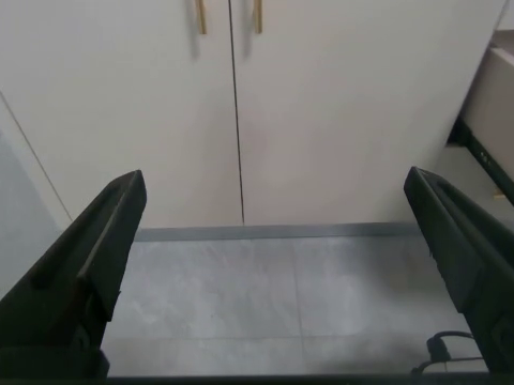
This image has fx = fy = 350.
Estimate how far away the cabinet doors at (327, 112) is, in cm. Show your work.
True size: about 39.7 cm
Edge pixels: (239, 112), (457, 112)
Size in the image = 457 - 239 = 218 px
Depth = focal length * true size / size in the image = 350 * 39.7 / 218 = 63.7 cm
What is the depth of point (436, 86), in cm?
59.5
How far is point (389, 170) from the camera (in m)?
0.720
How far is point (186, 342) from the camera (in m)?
0.730
